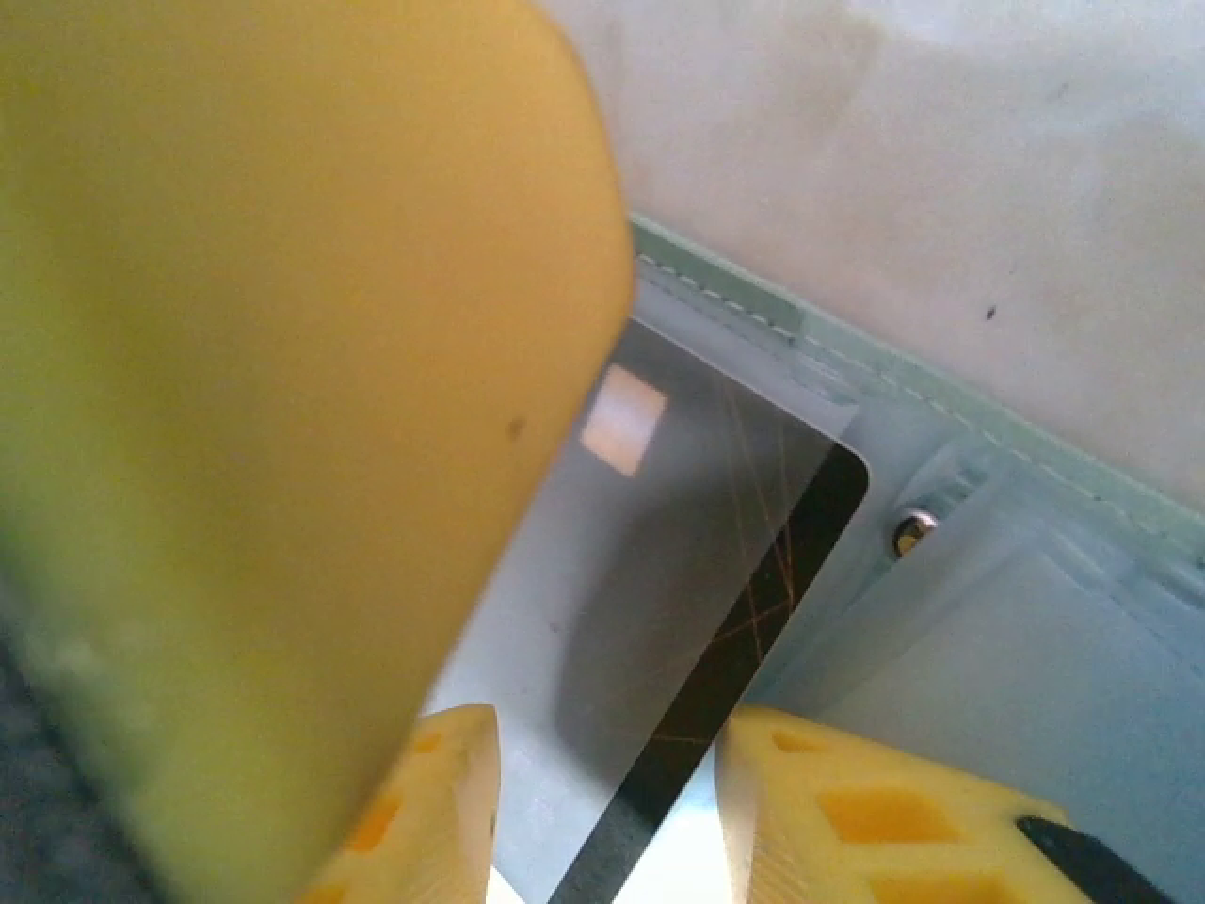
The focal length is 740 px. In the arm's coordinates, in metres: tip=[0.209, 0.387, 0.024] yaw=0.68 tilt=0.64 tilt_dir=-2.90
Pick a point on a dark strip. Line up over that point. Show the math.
Dark strip: pixel (791, 582)
Spot straight below the gripper: (651, 703)
Gap right in the image ≈ 0.018 m
Gap up in the image ≈ 0.021 m
Image right, in the arm's axes = (cos(yaw), sin(yaw)) = (cos(0.68), sin(0.68)) = (0.778, 0.629)
Image up, in the arm's axes = (-sin(yaw), cos(yaw)) = (-0.629, 0.778)
Move = gap right × image right + gap up × image up = 0.018 × (0.778, 0.629) + 0.021 × (-0.629, 0.778) = (0.001, 0.028) m
Goal = tip + move = (0.209, 0.387) + (0.001, 0.028) = (0.210, 0.415) m
Distance to move = √(0.001² + 0.028²) = 0.028 m
Lined up to begin with (within 0.02 m)? 0.028 ≥ 0.02, so no
